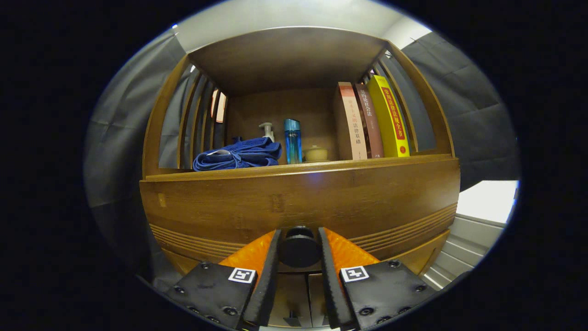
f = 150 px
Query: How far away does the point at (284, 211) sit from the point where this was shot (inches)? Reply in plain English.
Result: From the viewpoint of this photo, the point at (284, 211) is 5.5 in away.
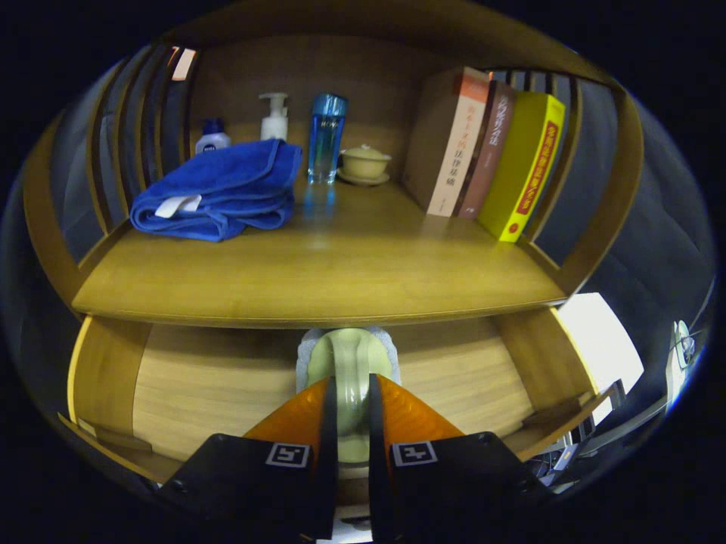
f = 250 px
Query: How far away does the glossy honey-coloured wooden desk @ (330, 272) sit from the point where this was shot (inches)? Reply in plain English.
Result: From the viewpoint of this photo, the glossy honey-coloured wooden desk @ (330, 272) is 8.2 in away.
